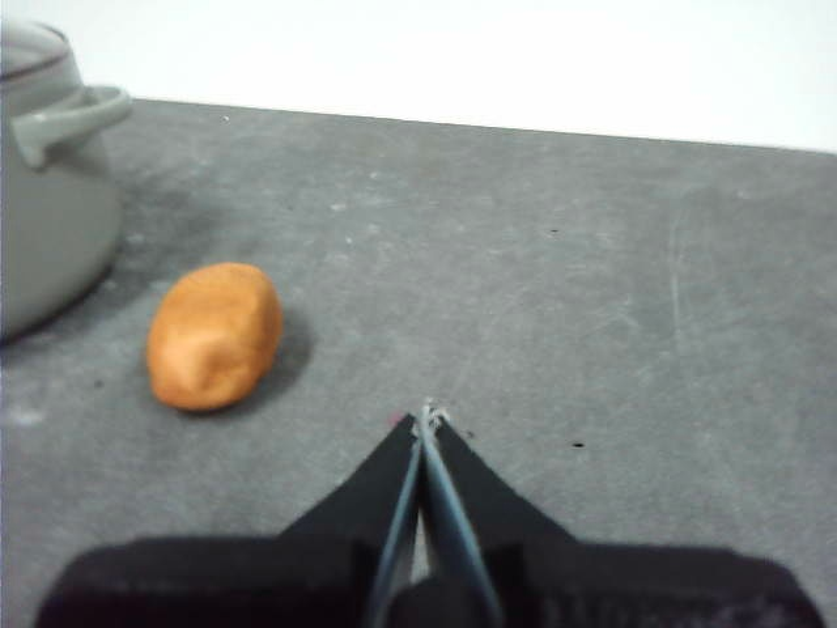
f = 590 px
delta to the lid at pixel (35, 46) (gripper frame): left 22.8 cm / up 9.3 cm / forward 26.1 cm
